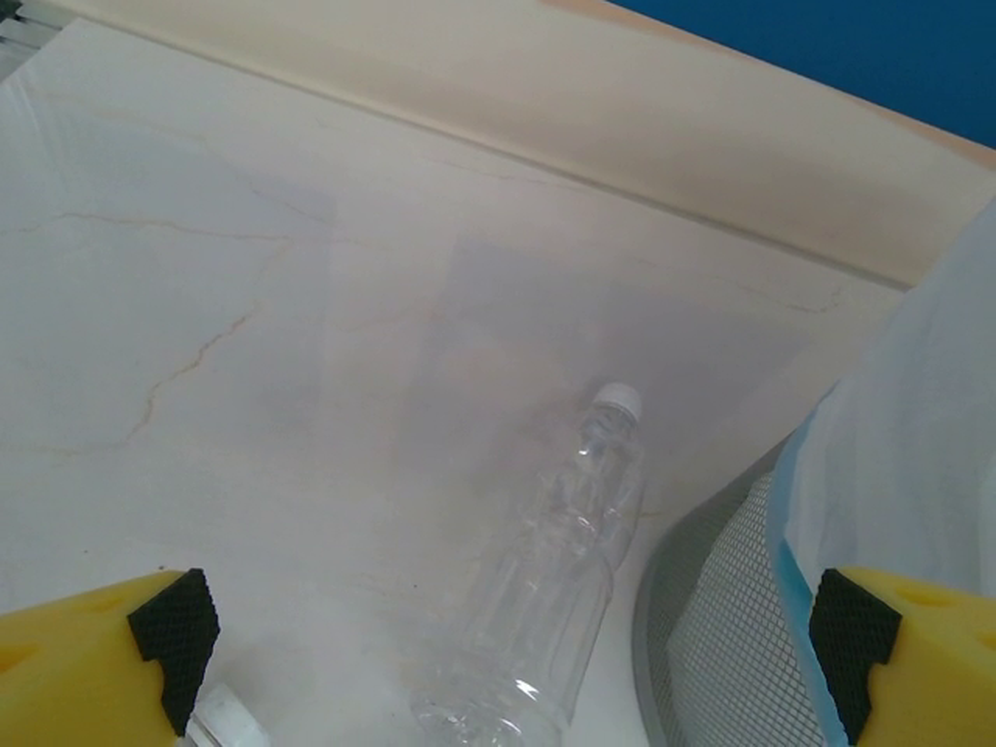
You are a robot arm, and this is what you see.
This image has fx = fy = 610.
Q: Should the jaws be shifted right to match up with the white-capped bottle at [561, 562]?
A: yes
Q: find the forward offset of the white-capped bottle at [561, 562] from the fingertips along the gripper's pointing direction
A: 18cm
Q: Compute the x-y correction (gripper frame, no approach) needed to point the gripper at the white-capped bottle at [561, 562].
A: right: 3cm; down: 16cm
